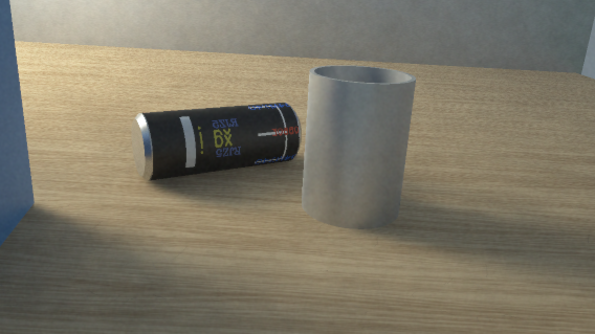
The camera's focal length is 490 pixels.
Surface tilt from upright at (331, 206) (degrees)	0
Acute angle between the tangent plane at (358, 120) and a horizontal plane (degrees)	90
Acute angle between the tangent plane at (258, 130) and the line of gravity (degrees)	27
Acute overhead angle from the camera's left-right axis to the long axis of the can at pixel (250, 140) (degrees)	30
